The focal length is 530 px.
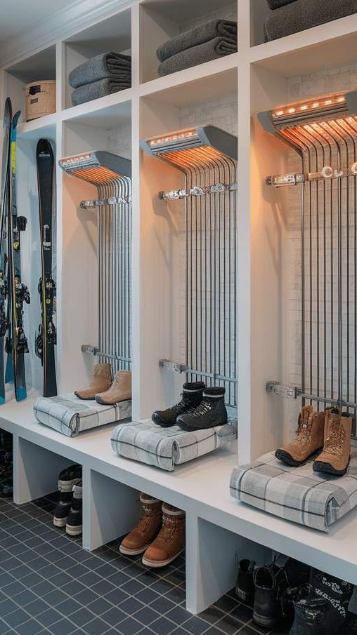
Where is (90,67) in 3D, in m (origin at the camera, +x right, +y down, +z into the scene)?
(-0.49, -1.39, 2.84)

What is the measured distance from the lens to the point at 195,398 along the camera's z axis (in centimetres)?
264

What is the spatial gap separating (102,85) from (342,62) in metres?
1.28

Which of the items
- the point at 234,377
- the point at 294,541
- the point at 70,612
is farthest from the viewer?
the point at 234,377

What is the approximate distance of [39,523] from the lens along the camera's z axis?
2871mm

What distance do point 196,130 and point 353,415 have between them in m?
1.35

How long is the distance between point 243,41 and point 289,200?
0.71m

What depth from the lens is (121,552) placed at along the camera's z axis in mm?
2542

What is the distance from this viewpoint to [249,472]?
2.05m

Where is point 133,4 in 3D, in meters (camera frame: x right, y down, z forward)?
(-0.23, -1.62, 2.64)

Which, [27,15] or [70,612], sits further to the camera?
[27,15]

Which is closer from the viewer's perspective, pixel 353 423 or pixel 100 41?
pixel 353 423

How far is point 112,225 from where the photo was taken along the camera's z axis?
3.32 metres

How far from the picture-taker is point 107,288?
3.38m

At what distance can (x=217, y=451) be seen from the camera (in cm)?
267

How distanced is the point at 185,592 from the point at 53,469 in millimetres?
1244

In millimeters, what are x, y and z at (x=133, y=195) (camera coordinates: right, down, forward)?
(-237, -640, 2745)

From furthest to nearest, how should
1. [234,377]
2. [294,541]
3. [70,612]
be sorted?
1. [234,377]
2. [70,612]
3. [294,541]

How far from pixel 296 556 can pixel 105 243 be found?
2.19 metres

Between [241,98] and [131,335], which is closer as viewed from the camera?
[241,98]

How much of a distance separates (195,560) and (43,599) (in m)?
0.65

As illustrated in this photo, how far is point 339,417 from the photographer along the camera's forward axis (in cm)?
215

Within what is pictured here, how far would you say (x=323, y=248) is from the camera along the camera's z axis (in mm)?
2301
